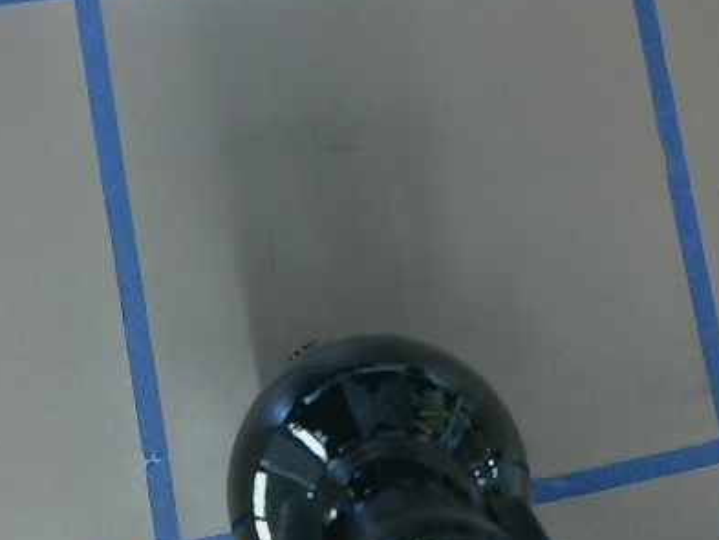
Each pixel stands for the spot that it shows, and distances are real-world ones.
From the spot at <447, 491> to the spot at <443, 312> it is 20.9 centimeters.
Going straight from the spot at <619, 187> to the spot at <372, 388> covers 21.3 centimeters.
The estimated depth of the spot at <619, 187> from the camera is 37.1 centimeters.
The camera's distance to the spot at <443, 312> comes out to 36.0 centimeters.
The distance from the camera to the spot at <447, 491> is 15.3 centimeters.
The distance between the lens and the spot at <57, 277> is 34.3 centimeters.
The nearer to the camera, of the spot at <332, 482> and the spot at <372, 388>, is the spot at <332, 482>.
